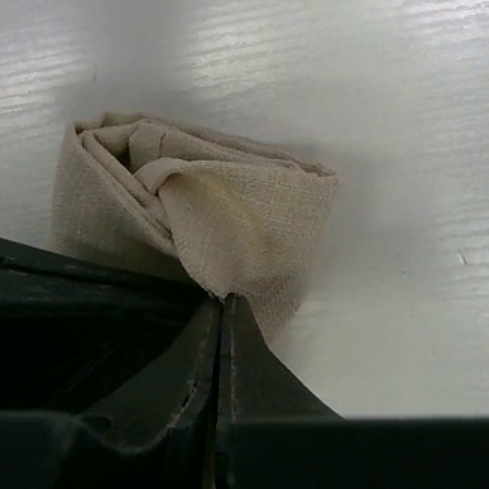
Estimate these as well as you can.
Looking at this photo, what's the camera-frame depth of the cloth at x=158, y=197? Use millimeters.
Estimated at 152 millimeters.
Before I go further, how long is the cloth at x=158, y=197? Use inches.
2.8 inches, roughly.
